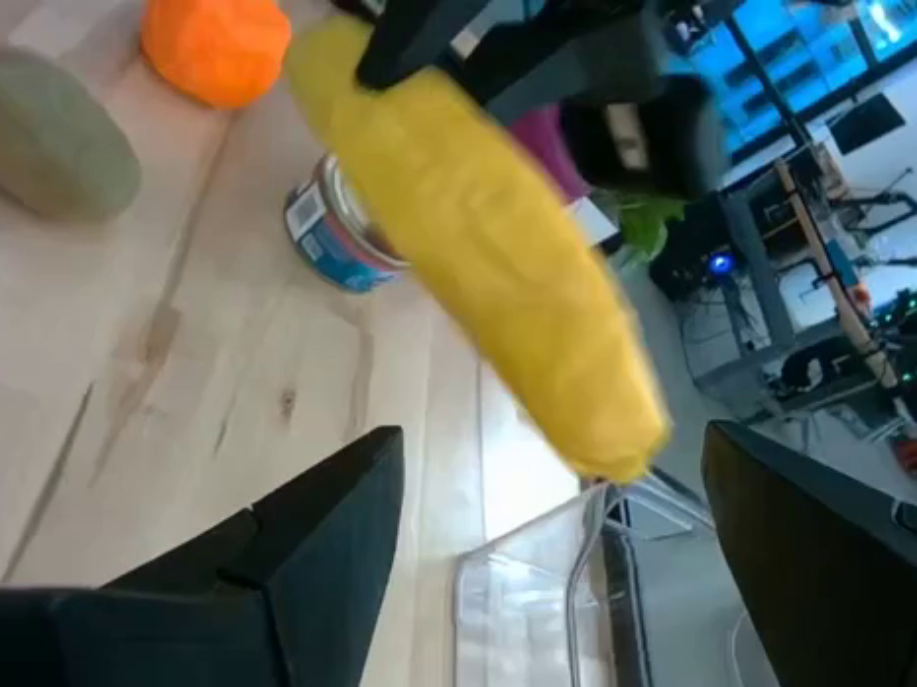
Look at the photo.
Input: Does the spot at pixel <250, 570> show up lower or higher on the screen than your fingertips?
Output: lower
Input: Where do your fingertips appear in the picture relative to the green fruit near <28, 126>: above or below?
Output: below
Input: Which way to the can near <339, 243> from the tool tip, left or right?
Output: left
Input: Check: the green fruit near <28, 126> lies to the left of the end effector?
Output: yep
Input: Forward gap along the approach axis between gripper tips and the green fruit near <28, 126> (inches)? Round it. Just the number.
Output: 6
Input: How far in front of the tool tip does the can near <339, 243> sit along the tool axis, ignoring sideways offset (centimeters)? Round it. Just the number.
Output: 26
